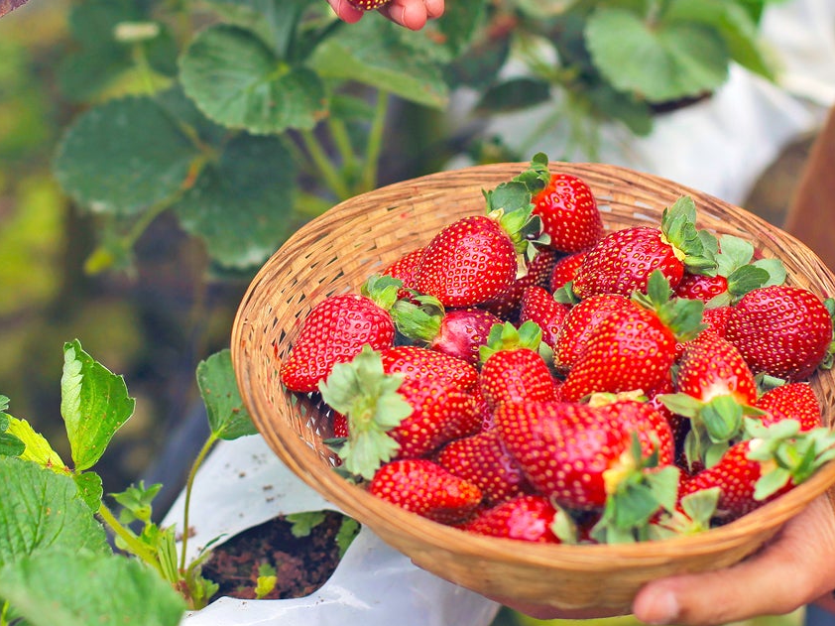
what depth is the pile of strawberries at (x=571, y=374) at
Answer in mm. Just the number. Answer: 562
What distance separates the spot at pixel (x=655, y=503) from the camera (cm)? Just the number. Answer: 49.2
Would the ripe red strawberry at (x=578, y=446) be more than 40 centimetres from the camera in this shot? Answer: Yes.
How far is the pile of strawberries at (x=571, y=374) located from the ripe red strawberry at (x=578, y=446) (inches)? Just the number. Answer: 2.4
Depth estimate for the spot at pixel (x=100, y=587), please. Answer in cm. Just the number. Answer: 46.3
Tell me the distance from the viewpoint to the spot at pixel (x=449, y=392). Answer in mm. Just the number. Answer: 550
